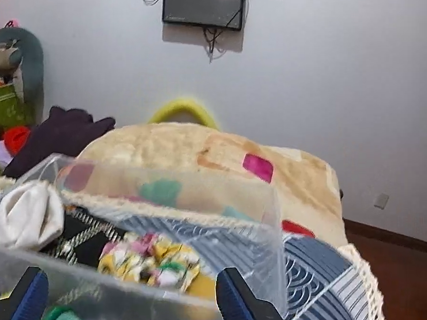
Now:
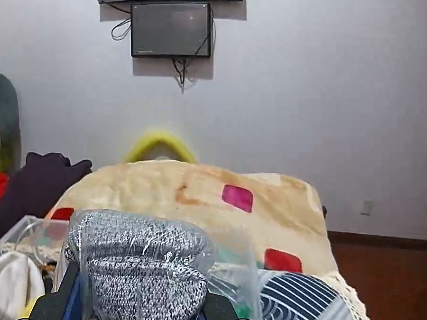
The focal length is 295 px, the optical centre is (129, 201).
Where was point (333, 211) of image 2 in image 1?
[348, 198]
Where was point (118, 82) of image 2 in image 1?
[147, 46]
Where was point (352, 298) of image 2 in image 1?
[365, 271]
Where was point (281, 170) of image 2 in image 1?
[302, 147]
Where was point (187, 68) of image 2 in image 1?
[217, 38]
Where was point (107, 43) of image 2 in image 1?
[138, 7]
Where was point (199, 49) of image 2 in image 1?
[231, 21]
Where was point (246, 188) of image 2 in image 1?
[267, 160]
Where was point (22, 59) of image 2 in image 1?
[50, 18]
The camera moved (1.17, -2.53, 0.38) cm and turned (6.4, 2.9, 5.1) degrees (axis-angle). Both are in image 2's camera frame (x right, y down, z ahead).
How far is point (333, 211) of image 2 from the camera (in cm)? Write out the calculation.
In image 1: (348, 198)
Lens distortion: too large to triangulate
Depth by eye: about 141.8 cm
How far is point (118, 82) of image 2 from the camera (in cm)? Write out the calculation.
In image 1: (147, 46)
Lens distortion: too large to triangulate
Depth by eye: about 148.7 cm
